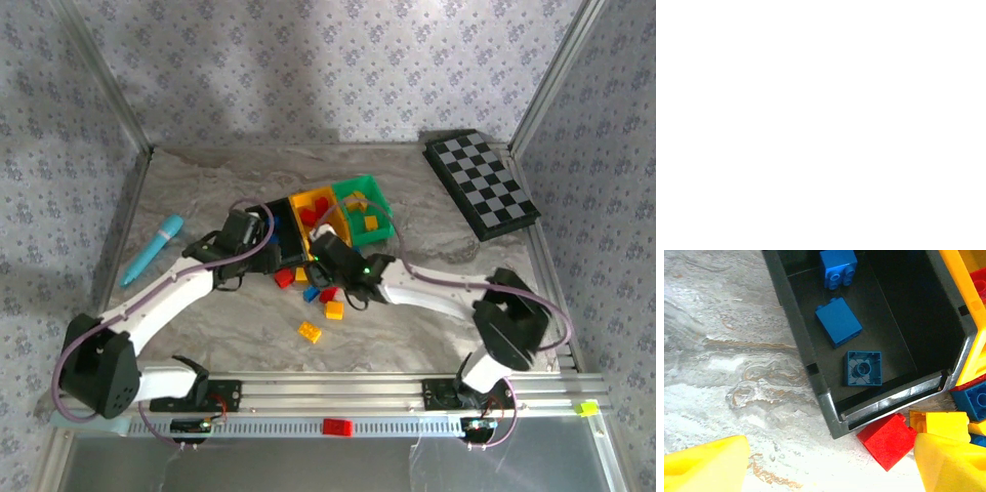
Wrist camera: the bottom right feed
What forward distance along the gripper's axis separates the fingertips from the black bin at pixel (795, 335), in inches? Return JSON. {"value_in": 2.1}
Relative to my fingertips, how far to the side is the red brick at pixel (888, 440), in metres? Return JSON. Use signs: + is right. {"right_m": 0.050}
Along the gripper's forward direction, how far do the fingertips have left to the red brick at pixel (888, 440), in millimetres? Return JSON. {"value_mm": 58}
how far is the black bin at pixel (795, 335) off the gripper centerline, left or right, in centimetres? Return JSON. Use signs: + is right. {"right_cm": -2.2}
